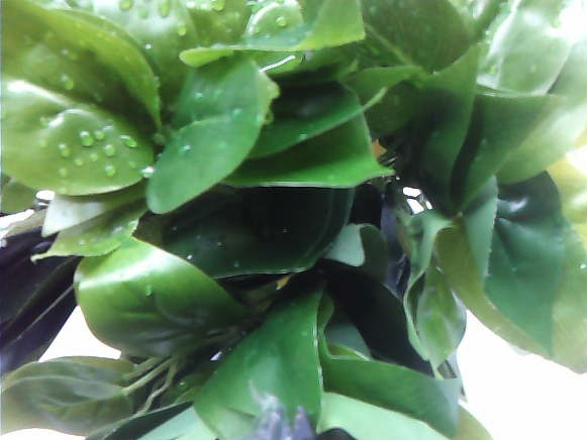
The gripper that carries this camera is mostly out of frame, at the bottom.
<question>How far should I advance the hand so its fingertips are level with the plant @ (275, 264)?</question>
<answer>Roughly 50 millimetres</answer>
